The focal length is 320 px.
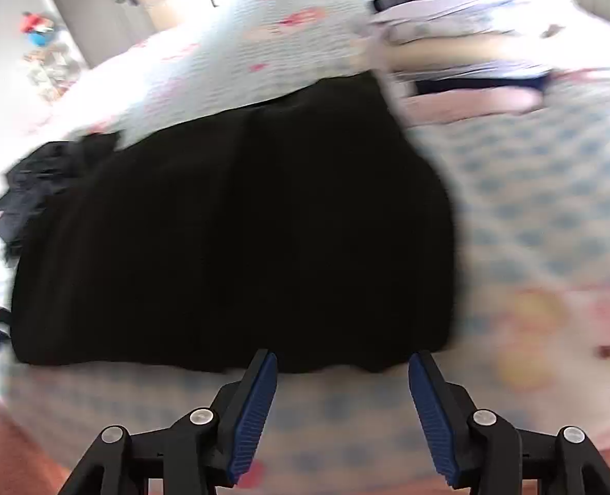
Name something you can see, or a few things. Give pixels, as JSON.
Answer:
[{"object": "black garment", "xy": [238, 228]}, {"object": "bed", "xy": [573, 208]}]

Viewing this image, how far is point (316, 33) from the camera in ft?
1.883

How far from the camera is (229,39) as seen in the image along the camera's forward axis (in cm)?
70.0

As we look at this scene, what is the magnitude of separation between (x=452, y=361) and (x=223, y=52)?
2.600 ft

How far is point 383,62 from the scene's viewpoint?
30.5 cm

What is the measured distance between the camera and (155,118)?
0.551 metres

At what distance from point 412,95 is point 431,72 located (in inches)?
1.44

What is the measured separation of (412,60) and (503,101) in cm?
10.8

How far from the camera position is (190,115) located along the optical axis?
19.98 inches

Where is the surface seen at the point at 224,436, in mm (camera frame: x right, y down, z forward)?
(-22, 47, 69)

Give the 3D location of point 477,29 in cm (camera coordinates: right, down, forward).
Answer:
(17.5, -24.7, 24.8)

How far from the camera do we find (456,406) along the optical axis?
0.238 feet

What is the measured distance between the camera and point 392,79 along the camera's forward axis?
1.020 ft

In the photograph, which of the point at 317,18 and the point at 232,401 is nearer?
the point at 232,401

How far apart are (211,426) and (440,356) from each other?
131 millimetres

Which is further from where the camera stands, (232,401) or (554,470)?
(232,401)

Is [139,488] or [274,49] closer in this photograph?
[139,488]

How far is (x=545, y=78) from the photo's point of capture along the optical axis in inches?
9.97
